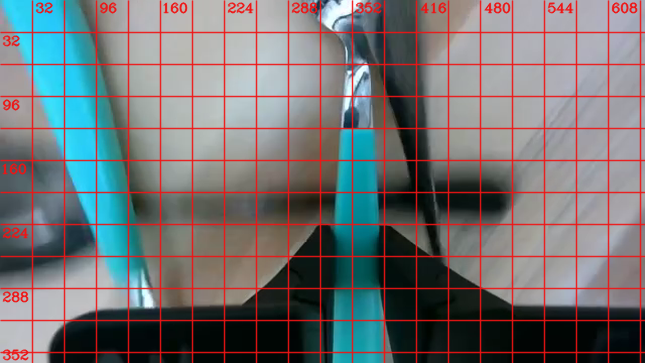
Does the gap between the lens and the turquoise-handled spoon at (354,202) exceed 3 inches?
Yep
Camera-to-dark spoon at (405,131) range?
4.4 inches
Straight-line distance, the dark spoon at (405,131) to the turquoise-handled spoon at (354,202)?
1.4 inches
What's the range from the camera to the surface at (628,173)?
4.6 inches
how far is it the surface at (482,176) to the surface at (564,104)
1.5 inches
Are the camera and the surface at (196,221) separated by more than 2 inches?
Yep
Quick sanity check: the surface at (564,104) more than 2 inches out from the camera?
Yep
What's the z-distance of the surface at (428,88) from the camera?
4.4 inches
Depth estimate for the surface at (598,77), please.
4.4 inches
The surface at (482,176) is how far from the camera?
4.6 inches
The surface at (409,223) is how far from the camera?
4.6 inches
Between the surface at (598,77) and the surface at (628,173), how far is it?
1.4 inches
